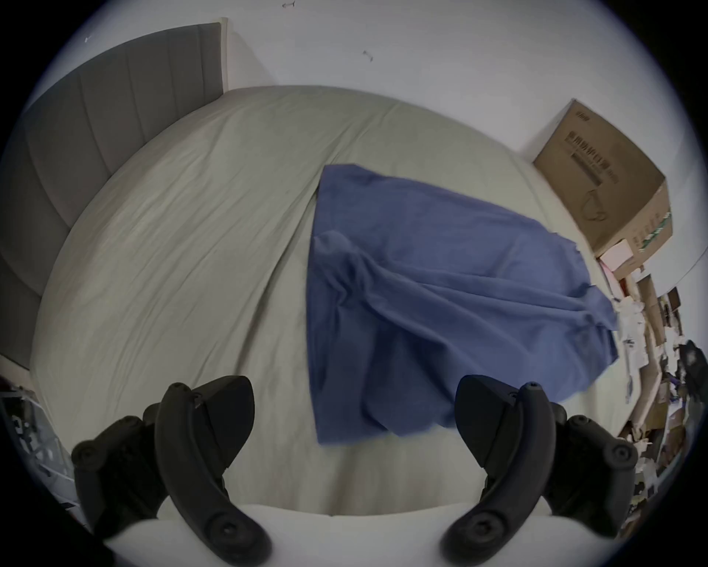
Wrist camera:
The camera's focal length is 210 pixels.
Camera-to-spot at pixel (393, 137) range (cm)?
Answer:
35.7
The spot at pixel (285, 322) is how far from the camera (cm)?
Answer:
15.5
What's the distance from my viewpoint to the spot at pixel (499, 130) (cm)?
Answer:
63.5
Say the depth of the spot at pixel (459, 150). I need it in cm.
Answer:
41.0
